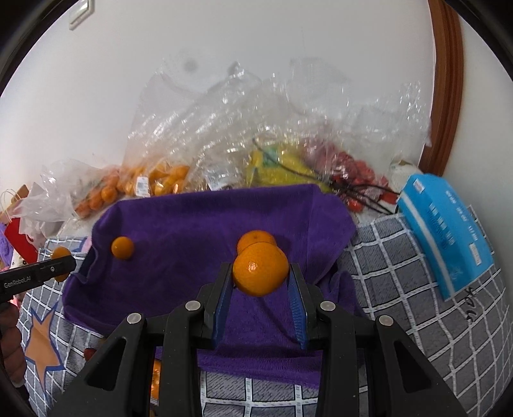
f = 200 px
With the purple towel located at (x=182, y=236) as the reference, the round mandarin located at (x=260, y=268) lies to the right in the picture.
Compared with the round mandarin, the purple towel located at (x=182, y=236) is, in distance from the camera, farther.
